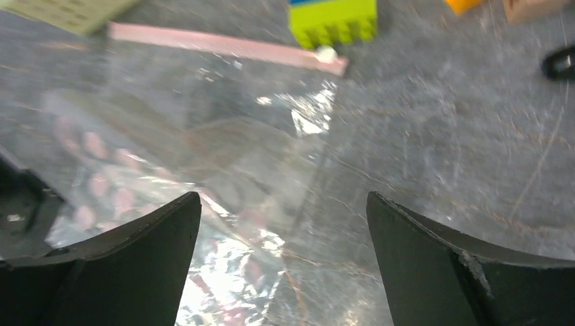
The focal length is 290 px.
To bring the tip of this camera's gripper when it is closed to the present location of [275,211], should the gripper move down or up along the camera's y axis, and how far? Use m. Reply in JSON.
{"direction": "down", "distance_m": 0.025}

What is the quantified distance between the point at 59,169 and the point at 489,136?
437 millimetres

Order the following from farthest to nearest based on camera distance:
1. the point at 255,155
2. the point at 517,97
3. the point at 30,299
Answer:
1. the point at 255,155
2. the point at 517,97
3. the point at 30,299

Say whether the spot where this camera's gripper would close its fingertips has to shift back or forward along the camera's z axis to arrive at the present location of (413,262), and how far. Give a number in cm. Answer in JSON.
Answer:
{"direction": "back", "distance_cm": 5.4}

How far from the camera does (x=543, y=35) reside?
0.20 m

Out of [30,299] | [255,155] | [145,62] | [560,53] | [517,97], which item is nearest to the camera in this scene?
[30,299]

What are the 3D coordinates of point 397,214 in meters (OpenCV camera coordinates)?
(0.042, 0.019, 0.111)

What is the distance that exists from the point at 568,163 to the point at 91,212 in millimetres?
430

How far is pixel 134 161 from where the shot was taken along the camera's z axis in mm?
309

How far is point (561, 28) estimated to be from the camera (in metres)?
0.20

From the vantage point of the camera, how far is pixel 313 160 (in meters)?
0.25

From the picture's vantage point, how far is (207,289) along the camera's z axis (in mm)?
276

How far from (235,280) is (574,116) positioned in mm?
284

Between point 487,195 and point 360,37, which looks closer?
point 487,195

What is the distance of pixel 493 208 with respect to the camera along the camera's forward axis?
206 millimetres

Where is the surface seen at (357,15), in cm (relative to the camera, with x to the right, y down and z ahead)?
(5.1, -10.6, 20.9)

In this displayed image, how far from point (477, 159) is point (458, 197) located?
3.1 centimetres

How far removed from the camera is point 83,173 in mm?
332

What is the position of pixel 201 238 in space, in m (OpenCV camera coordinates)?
(-0.081, 0.071, 0.280)

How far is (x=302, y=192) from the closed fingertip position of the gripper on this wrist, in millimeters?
102

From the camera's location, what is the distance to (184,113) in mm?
291

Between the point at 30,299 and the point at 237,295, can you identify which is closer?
the point at 30,299

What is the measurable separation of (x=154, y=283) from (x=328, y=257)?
168 mm

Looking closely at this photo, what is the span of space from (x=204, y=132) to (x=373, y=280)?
7.80 inches

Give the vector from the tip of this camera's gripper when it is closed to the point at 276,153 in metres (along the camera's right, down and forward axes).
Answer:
(-0.007, -0.026, 0.109)

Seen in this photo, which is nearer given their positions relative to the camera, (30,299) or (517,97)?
(30,299)

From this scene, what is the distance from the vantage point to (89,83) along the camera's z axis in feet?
1.09
